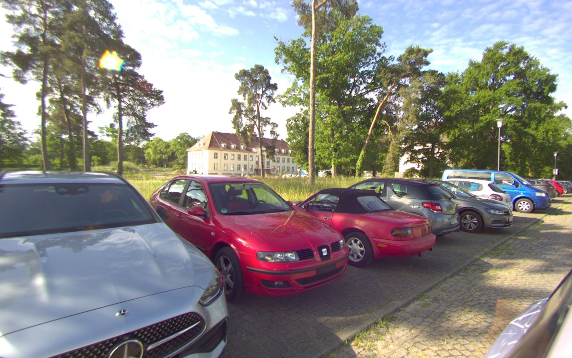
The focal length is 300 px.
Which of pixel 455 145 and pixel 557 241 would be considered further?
pixel 455 145

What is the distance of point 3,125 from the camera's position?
260ft

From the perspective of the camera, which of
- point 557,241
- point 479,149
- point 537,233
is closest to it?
point 557,241

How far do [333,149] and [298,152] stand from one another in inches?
1045

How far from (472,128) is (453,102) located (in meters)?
14.2

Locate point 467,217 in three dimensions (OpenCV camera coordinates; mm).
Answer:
(5459, 1192, 8689)

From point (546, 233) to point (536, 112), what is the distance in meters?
62.0

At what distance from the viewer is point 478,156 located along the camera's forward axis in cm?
4849

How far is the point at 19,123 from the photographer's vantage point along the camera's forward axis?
259 feet

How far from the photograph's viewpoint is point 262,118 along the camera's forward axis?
190ft

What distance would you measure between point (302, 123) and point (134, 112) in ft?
134

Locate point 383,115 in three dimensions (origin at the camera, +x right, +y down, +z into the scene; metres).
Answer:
(15.55, -8.91, 45.47)

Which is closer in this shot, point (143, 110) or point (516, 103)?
point (143, 110)

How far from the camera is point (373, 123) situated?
4406cm

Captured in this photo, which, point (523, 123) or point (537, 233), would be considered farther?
point (523, 123)

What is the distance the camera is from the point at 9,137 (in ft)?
245

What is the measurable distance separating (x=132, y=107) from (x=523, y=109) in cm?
7207

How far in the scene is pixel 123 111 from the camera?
1556 inches

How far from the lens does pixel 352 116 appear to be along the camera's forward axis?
47.8 meters

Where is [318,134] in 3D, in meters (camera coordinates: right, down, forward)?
(5.94, -6.48, 47.97)

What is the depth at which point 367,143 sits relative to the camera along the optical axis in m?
44.7

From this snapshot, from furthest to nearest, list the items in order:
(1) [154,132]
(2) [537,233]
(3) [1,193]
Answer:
(1) [154,132] > (2) [537,233] > (3) [1,193]

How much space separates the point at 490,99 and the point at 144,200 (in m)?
64.3
